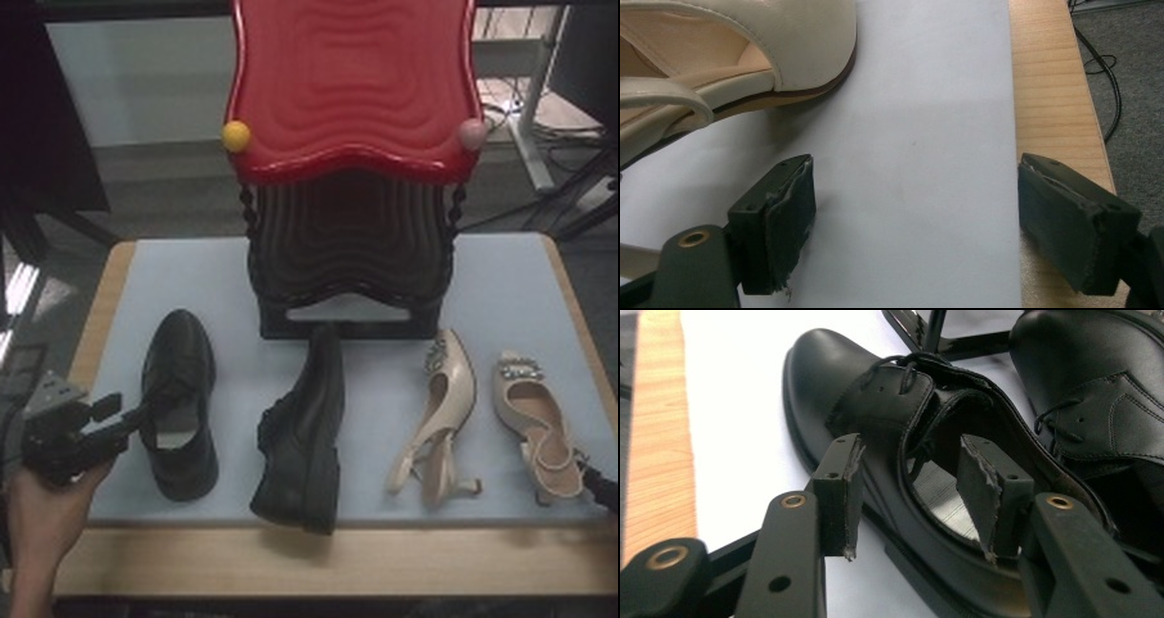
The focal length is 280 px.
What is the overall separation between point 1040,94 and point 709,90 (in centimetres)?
13.0

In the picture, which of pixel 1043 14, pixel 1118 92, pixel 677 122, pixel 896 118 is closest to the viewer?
pixel 677 122

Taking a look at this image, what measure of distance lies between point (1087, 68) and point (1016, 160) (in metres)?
1.049

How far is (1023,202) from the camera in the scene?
0.265 ft

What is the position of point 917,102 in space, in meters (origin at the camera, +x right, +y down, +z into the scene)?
(0.012, -0.022, 0.120)

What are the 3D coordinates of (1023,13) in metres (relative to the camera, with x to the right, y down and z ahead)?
(0.076, -0.081, 0.160)

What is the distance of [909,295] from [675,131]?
81 millimetres

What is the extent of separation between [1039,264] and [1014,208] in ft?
0.095

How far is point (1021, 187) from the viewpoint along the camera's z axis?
8.1 cm

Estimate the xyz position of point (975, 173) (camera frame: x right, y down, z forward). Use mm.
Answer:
(29, 7, 97)

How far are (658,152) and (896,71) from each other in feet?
0.439

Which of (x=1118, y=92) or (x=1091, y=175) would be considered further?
(x=1118, y=92)

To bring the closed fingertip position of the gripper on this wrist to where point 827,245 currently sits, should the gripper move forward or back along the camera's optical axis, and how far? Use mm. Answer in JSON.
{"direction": "back", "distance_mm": 23}

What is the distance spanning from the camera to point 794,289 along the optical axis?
8.3cm

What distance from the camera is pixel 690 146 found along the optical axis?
0.473ft

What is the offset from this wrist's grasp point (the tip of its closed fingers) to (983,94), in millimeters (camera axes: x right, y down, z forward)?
(29, -31, 1)

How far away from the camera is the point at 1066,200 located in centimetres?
6.5

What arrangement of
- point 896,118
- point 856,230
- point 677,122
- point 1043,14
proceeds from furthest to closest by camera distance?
1. point 1043,14
2. point 896,118
3. point 856,230
4. point 677,122

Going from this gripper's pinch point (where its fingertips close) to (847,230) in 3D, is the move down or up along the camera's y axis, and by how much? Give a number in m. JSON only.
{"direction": "down", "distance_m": 0.021}

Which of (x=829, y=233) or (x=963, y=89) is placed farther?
(x=963, y=89)

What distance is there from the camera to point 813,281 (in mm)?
86

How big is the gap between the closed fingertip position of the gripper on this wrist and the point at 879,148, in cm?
1.6

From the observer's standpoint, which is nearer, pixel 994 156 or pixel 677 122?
pixel 677 122

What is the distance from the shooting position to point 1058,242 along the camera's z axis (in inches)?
2.72

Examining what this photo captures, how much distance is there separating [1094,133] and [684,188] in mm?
171

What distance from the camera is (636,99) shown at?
0.196ft

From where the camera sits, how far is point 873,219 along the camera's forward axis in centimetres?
9.8
